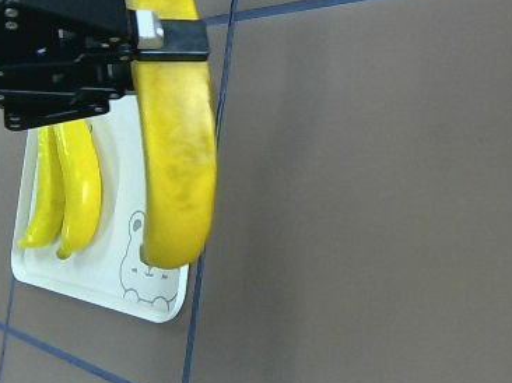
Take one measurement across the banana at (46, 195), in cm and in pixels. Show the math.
True size ≈ 13.1 cm
Endpoints: (37, 246), (55, 146)
Apparent size = √((55 - 37)² + (246 - 146)²) = 102 px
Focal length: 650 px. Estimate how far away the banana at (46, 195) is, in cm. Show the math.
Distance = focal length × true size / apparent size = 650 × 13.1 / 102 = 83.5 cm
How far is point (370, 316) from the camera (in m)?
0.510
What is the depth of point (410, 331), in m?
0.485
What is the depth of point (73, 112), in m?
0.377
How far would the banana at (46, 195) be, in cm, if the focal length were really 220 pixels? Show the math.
Distance = focal length × true size / apparent size = 220 × 13.1 / 102 = 28.3 cm
